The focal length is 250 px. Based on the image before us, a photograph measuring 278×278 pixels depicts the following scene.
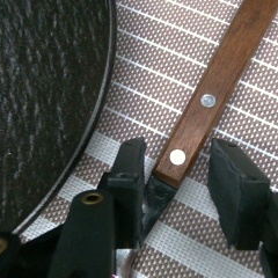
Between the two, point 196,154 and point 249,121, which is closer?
point 196,154

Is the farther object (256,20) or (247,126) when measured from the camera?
(247,126)

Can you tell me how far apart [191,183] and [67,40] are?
0.084 meters

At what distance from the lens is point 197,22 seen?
124 millimetres

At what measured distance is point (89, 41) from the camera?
0.349ft

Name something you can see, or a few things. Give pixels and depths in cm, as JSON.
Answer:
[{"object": "fork", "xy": [209, 98], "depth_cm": 8.9}]

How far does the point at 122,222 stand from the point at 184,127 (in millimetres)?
39

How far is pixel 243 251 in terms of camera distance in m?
0.105

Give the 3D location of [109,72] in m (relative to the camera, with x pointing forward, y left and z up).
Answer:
(0.100, 0.011, 0.026)

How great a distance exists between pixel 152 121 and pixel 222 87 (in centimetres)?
3.9

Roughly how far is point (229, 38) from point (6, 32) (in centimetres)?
10.5

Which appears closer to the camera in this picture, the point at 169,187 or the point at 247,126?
the point at 169,187

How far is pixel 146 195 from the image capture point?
89 mm

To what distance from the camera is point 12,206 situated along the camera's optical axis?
10.0 cm

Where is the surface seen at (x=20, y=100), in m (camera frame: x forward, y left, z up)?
(0.116, 0.053, 0.017)

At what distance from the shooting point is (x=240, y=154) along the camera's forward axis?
78 millimetres

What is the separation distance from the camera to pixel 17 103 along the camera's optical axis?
0.116 m

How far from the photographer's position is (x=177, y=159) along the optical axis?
8.7cm
